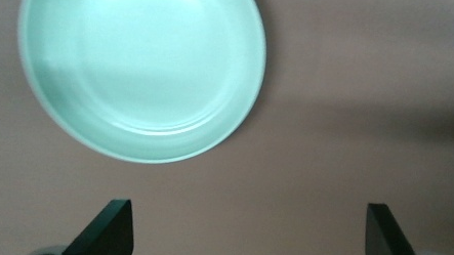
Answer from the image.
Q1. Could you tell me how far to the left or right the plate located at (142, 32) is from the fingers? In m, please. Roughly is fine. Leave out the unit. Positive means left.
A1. 0.10

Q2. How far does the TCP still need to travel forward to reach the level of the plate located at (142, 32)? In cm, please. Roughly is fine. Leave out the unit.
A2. 18

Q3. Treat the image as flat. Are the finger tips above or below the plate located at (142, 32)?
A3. below

